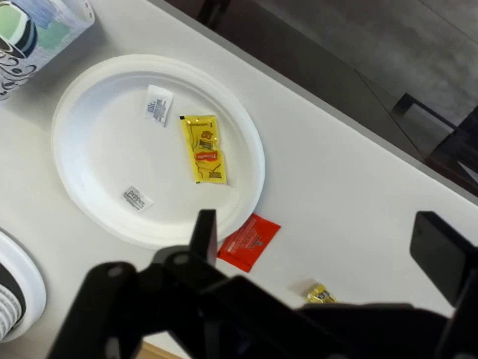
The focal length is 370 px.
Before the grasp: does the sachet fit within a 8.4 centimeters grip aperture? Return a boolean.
True
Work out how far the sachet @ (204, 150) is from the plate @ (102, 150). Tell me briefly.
Just about 11.4 centimeters.
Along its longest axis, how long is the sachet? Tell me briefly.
It's 7.7 centimeters long.
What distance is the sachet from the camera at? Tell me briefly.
Somewhere near 38.5 centimeters.
